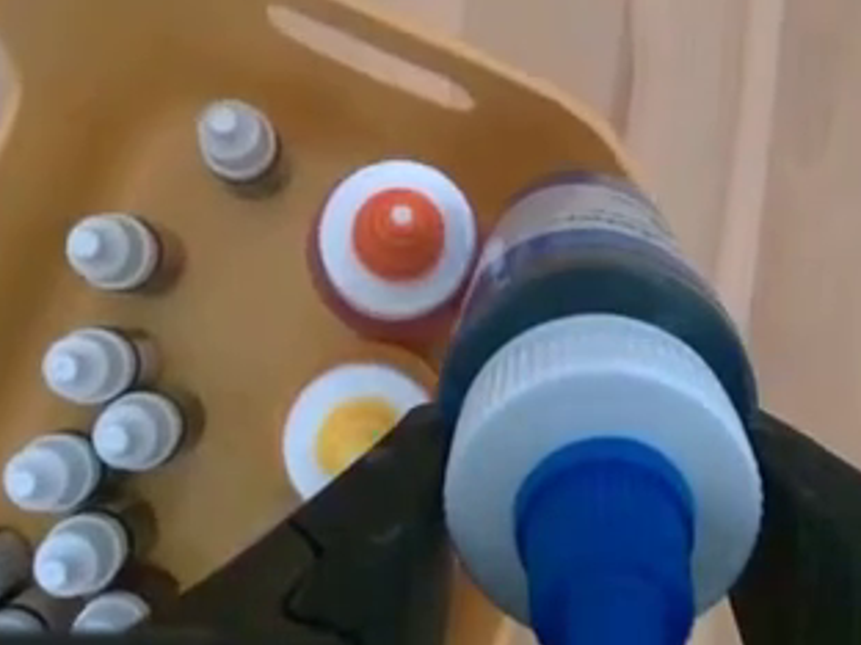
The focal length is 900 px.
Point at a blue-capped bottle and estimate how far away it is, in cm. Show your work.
Location: (597, 376)
Edges: (449, 471), (752, 456)
Size in the image = sqrt((752 - 449)^2 + (471 - 456)^2) = 303 px
Real size: about 2.6 cm
Depth = focal length * real size / size in the image = 900 * 2.6 / 303 = 7.7 cm
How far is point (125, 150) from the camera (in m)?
0.238
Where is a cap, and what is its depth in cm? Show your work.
Location: (602, 505)
Edges: (529, 598), (689, 594)
Size in the image = sqrt((689 - 529)^2 + (598 - 594)^2) = 160 px
Real size: about 1.2 cm
Depth = focal length * real size / size in the image = 900 * 1.2 / 160 = 6.8 cm
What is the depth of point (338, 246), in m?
0.153
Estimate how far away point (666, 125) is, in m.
0.260
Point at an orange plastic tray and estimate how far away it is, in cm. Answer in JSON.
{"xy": [147, 20], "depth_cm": 19.5}
